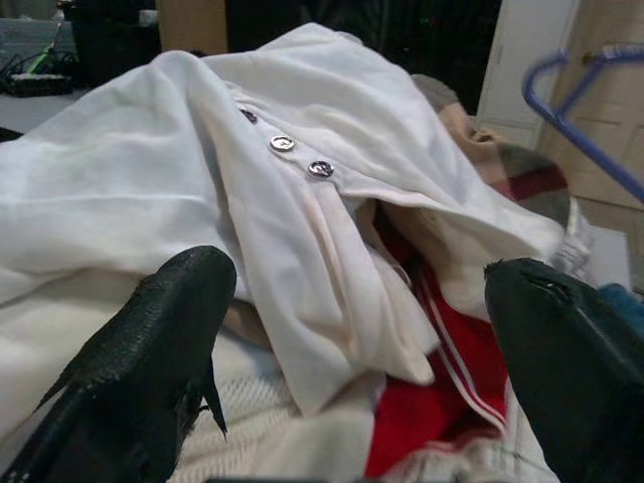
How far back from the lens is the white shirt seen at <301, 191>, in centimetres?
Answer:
Roughly 16.4 cm from the viewpoint.
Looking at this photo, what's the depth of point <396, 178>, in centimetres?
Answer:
18.1 cm, roughly.
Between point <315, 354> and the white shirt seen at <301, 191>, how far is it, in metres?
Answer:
Roughly 0.063 m.
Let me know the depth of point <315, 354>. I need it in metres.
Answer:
Looks like 0.147 m.
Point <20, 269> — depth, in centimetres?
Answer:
Roughly 13.0 cm.
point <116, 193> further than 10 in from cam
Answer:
no
